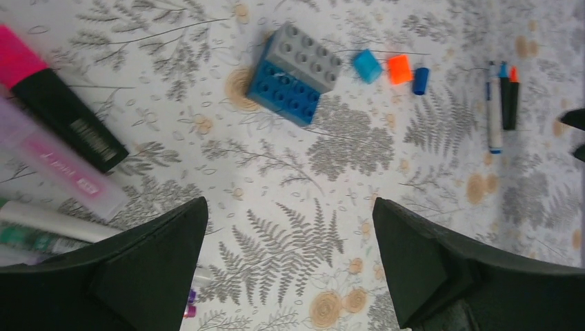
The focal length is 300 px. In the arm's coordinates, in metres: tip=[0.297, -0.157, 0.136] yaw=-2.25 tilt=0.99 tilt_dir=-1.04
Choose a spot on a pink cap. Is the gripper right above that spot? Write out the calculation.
Pink cap: at (21, 63)
Spot straight below the gripper: (223, 192)
Error right in the picture: about -0.133 m
Error up in the picture: about 0.084 m
Picture right, in the arm's axes = (cos(yaw), sin(yaw)) = (cos(-2.25), sin(-2.25)) = (-0.628, -0.778)
Picture up, in the arm's axes = (-sin(yaw), cos(yaw)) = (0.778, -0.628)
Move = error right * picture right + error up * picture up = -0.133 * (-0.628, -0.778) + 0.084 * (0.778, -0.628) = (0.149, 0.051) m
Target = tip + move = (0.297, -0.157) + (0.149, 0.051) = (0.446, -0.106) m
Length of the move = sqrt(0.149^2 + 0.051^2) = 0.157 m
Lined up (within 0.02 m)? 0.157 >= 0.02, so no
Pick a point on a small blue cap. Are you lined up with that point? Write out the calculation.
Small blue cap: at (421, 74)
Spot straight below the gripper: (223, 192)
Error right in the picture: about 0.239 m
Error up in the picture: about 0.140 m
Picture right, in the arm's axes = (cos(yaw), sin(yaw)) = (cos(-2.25), sin(-2.25)) = (-0.628, -0.778)
Picture up, in the arm's axes = (-sin(yaw), cos(yaw)) = (0.778, -0.628)
Move = error right * picture right + error up * picture up = 0.239 * (-0.628, -0.778) + 0.140 * (0.778, -0.628) = (-0.041, -0.274) m
Target = tip + move = (0.297, -0.157) + (-0.041, -0.274) = (0.256, -0.431) m
Length of the move = sqrt((-0.041)^2 + (-0.274)^2) = 0.277 m
Lined up (within 0.02 m)? 0.277 >= 0.02, so no
